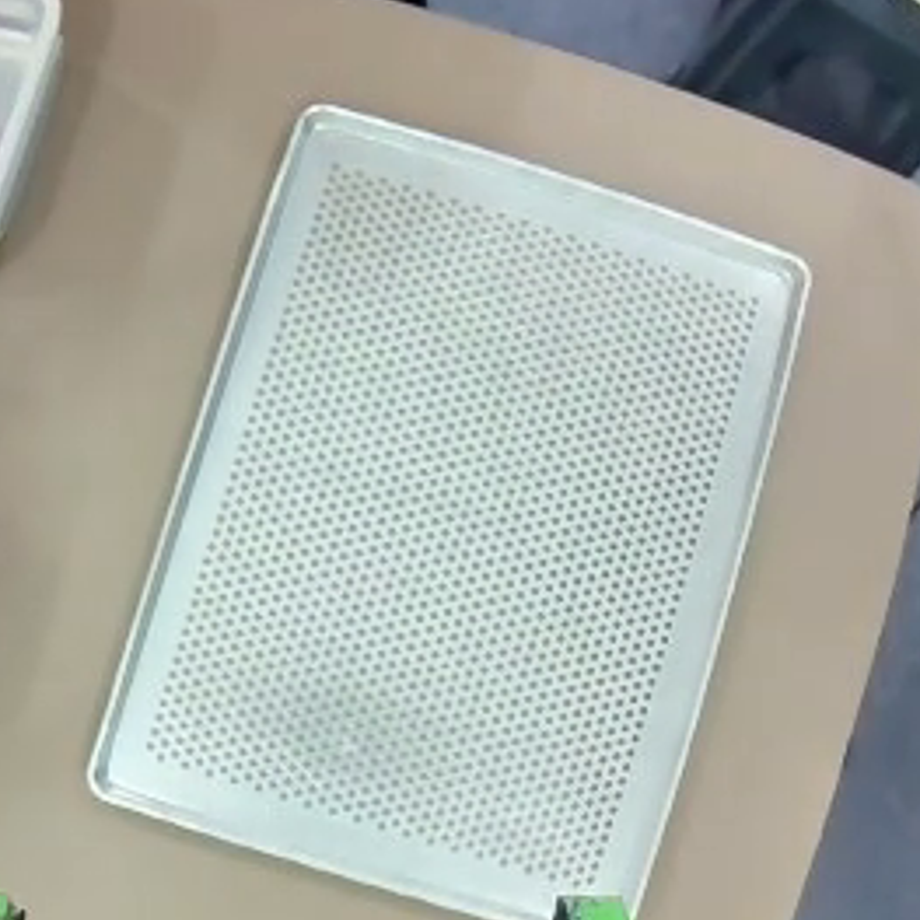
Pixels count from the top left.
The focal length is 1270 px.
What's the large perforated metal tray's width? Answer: It measures about 30.9cm.
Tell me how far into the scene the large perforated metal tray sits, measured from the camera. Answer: 68.3cm from the camera.
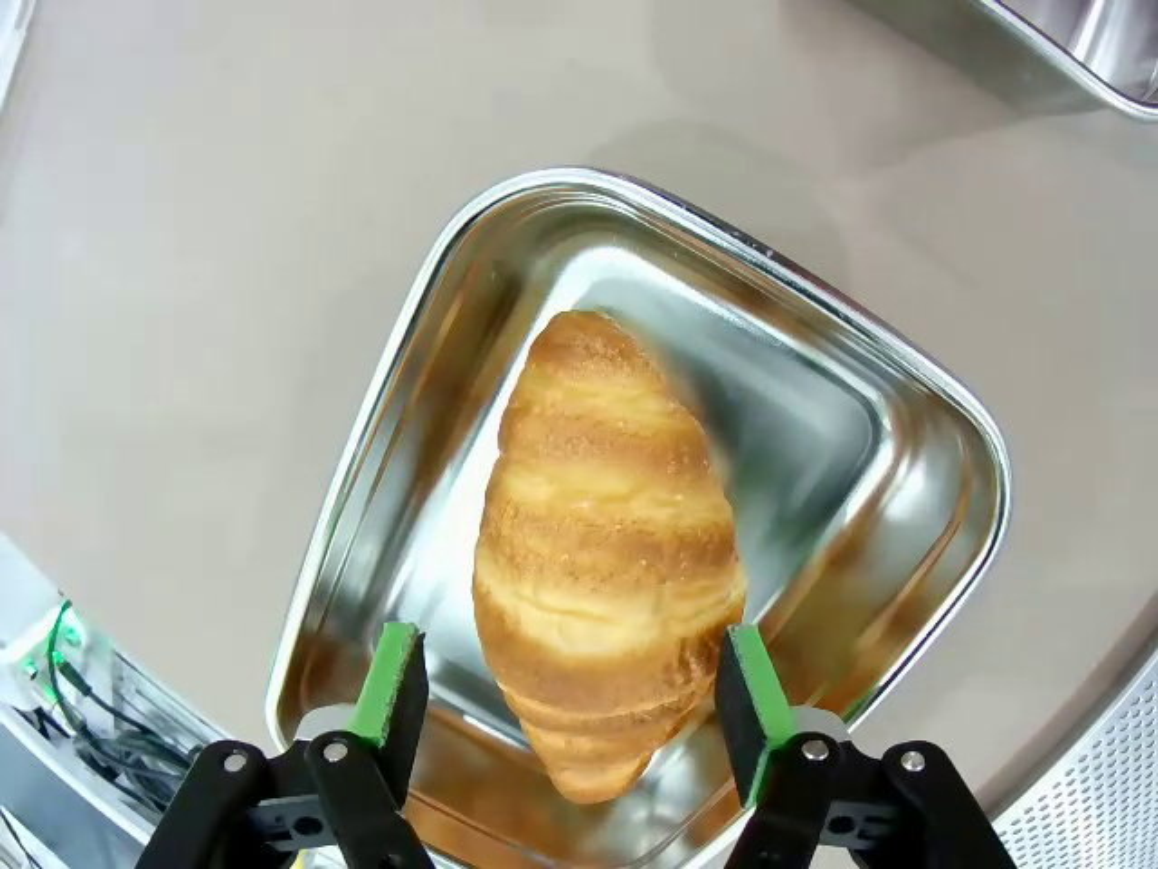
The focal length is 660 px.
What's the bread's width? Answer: It measures about 6.6cm.
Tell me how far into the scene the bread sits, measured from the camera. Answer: 14.1cm from the camera.
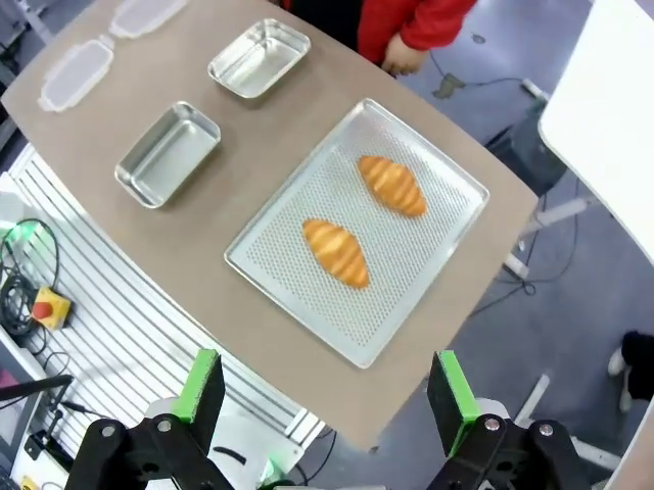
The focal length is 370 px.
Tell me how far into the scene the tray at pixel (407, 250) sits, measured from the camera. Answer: 64.0cm from the camera.
